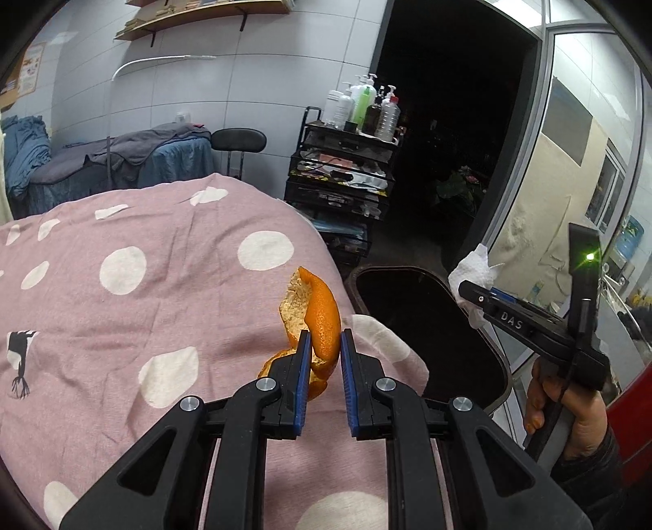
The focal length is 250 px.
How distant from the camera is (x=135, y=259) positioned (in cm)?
25.1

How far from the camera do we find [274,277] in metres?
0.263

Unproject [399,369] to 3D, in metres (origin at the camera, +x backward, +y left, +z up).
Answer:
(-0.214, -0.067, -0.089)

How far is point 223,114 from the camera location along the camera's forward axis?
1130mm

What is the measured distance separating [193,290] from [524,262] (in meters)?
2.067

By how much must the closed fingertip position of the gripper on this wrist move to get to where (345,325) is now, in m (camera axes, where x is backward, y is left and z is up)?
(-0.068, -0.015, -0.007)

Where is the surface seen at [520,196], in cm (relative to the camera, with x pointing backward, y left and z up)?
(-119.9, -124.7, 49.8)

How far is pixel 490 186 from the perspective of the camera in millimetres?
1347

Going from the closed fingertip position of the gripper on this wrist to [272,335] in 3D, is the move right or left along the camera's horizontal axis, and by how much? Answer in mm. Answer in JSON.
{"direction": "left", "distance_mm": 42}

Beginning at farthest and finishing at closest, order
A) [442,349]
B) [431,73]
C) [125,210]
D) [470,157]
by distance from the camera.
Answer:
[470,157] → [431,73] → [442,349] → [125,210]

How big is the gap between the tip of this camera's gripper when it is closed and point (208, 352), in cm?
10.7

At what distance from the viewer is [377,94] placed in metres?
0.775

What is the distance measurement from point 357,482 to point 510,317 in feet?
0.494

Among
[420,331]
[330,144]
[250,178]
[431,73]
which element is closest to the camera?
[420,331]

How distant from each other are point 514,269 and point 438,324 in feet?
5.328

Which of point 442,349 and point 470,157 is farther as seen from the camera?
point 470,157

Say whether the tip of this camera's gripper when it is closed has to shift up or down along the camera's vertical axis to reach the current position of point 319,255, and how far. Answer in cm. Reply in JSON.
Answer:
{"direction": "up", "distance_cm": 5.8}

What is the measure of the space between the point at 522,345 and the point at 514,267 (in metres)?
0.624

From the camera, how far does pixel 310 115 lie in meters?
1.136

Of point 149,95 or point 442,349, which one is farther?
point 149,95

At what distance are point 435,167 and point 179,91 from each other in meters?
2.794

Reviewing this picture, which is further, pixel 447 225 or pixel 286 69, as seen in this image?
pixel 447 225

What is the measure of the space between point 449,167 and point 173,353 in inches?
123.78

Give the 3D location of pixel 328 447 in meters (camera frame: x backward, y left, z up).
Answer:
(-0.129, -0.001, -0.108)

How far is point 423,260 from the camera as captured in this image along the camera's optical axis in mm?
1988

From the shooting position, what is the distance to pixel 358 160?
31.72 inches

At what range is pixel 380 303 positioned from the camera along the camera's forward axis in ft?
1.559
